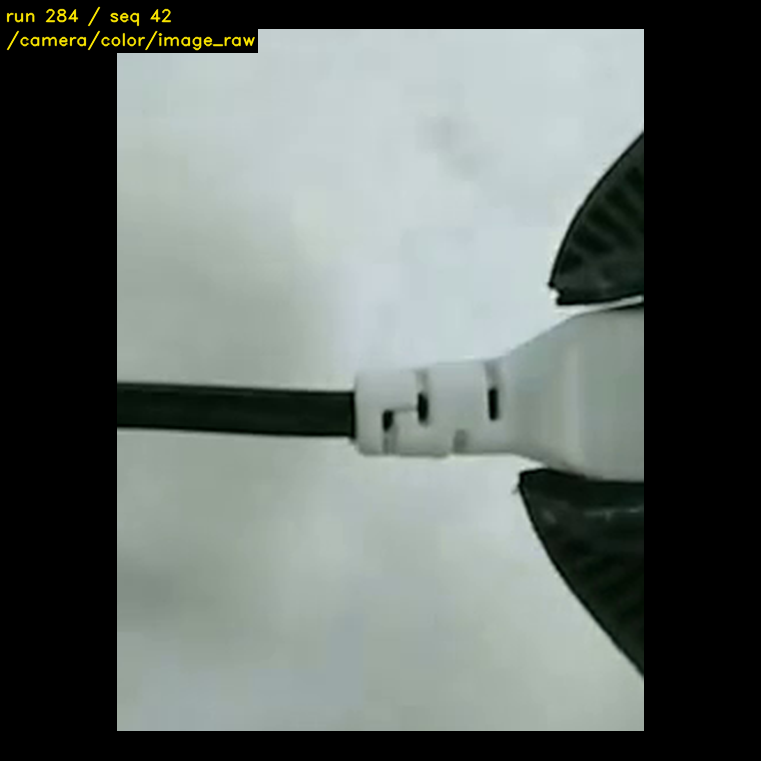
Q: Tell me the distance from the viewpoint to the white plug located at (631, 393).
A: 4.6 inches
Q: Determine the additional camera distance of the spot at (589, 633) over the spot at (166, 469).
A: 1.0 inches
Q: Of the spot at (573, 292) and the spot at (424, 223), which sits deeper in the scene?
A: the spot at (424, 223)
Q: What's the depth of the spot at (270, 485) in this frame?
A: 5.8 inches
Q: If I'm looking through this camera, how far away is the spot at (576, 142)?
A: 6.5 inches
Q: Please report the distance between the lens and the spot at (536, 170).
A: 6.4 inches
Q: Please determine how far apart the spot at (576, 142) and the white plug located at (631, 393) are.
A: 2.4 inches
